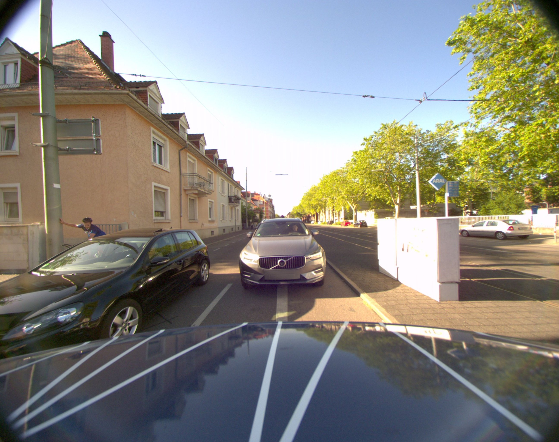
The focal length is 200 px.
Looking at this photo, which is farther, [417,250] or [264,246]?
[264,246]

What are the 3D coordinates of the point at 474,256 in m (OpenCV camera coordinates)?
(7.55, 1.28, 7.65)

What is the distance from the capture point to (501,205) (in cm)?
2070

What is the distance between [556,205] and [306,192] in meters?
62.0

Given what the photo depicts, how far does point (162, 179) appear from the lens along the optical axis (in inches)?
470

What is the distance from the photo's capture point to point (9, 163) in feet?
30.2

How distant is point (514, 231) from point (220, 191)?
2529cm

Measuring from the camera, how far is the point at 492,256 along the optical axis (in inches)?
292

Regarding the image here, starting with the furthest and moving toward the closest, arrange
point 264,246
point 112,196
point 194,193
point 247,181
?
point 247,181 > point 194,193 > point 112,196 > point 264,246

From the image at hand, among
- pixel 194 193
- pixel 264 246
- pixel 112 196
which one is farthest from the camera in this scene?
pixel 194 193

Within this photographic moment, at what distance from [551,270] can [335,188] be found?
4008cm

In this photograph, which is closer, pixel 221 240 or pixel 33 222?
pixel 33 222

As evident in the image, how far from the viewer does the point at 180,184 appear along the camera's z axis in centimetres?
1383

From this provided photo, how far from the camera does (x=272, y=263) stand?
3837 millimetres

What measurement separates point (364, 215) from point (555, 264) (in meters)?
45.3

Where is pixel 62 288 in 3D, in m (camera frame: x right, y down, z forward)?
(-2.87, 0.86, 2.58)

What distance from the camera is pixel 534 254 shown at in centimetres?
764

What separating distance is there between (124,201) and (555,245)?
2328 centimetres

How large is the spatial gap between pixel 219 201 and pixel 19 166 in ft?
47.4

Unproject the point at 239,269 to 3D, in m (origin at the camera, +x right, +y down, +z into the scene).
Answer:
(-0.81, 0.92, 3.89)

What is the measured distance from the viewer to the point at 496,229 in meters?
14.0

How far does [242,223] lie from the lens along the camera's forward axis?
1391 inches

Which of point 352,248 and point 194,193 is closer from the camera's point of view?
point 352,248
